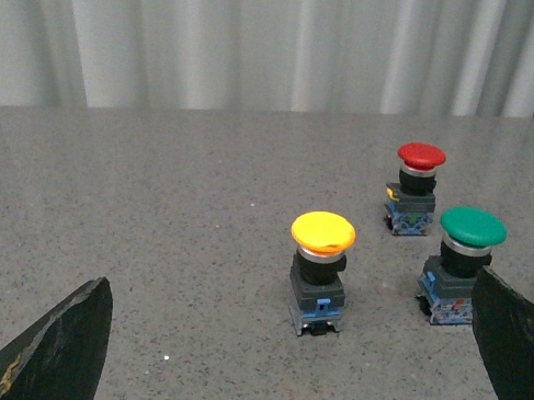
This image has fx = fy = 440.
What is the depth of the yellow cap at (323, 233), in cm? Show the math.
Physical size ≈ 3.7 cm
Endpoints: (292, 233), (354, 233)
Size in the image = 354 − 292 = 62 px
Distance from the camera = focal length × physical size / size in the image = 440 × 3.7 / 62 = 26.3 cm
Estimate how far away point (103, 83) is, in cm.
65.9
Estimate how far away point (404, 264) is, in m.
0.349
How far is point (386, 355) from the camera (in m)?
0.270
